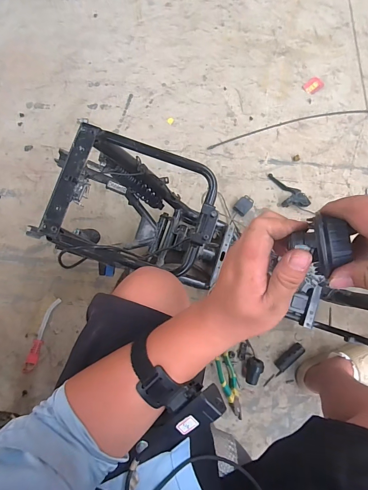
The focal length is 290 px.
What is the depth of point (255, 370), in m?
0.856
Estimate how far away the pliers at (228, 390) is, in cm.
86.7
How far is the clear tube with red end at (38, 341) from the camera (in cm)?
89.6
